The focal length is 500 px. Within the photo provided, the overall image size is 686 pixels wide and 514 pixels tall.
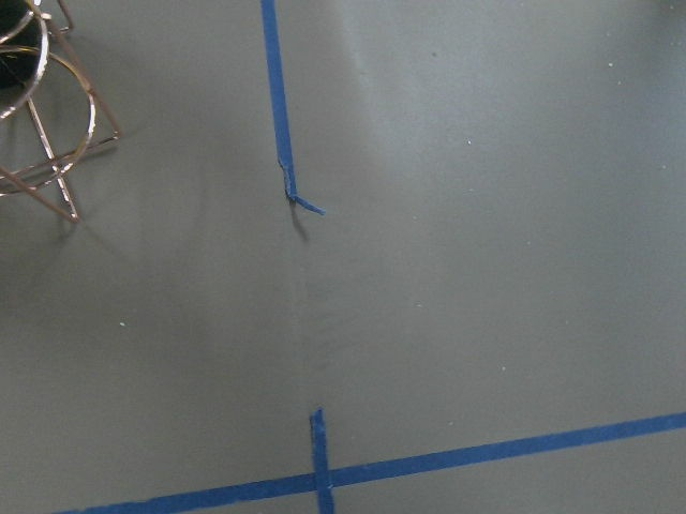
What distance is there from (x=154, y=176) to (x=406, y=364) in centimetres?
20.7

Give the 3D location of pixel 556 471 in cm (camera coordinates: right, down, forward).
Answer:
(13.6, 13.6, 31.8)

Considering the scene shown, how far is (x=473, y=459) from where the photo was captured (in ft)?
1.026

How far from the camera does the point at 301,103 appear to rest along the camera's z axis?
0.357 meters

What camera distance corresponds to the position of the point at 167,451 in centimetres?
29.1

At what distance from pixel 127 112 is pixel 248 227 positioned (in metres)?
0.115

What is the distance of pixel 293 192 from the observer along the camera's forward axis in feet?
1.116

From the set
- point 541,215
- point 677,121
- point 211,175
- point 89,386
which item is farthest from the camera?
point 677,121

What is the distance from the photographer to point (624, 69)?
0.405 meters

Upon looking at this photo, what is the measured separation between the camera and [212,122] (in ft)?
1.130

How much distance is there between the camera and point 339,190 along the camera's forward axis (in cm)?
34.5

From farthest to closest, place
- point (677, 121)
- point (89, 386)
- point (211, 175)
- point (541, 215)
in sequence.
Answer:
point (677, 121)
point (541, 215)
point (211, 175)
point (89, 386)

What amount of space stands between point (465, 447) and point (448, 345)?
0.064 m

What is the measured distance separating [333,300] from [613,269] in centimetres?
20.4

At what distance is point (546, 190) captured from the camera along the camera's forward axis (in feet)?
1.205

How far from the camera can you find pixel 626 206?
37.3 centimetres

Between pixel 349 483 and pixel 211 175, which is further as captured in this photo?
pixel 211 175

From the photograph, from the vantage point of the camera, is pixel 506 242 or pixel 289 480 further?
pixel 506 242

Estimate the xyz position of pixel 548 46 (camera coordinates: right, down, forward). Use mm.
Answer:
(164, -172, 400)

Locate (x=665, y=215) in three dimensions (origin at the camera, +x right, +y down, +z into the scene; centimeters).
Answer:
(24.3, -3.3, 37.6)

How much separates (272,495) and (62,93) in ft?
0.964

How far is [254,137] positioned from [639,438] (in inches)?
12.98
